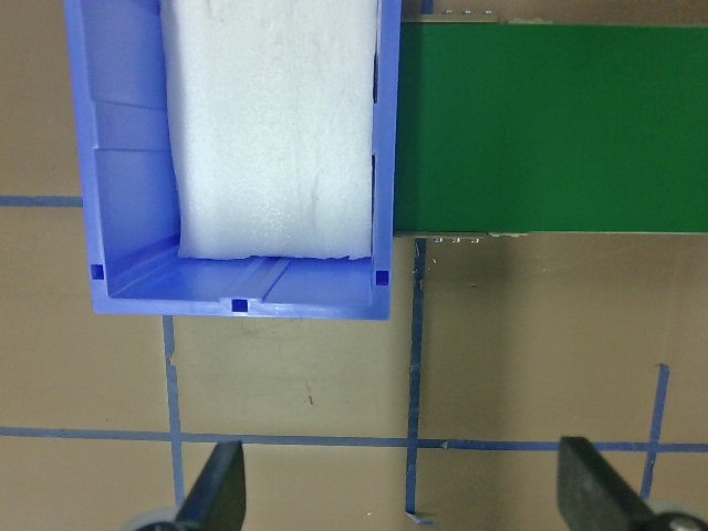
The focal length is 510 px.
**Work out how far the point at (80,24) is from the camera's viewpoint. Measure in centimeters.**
about 30.9 centimetres

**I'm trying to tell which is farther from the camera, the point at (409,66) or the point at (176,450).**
the point at (176,450)

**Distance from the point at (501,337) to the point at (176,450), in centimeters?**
about 34.7 centimetres

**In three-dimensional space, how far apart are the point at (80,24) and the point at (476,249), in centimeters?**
about 34.7 centimetres

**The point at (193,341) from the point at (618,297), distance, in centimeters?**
about 40.7 centimetres

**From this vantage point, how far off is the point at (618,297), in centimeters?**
about 47.9 centimetres

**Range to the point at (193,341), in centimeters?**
about 49.9 centimetres

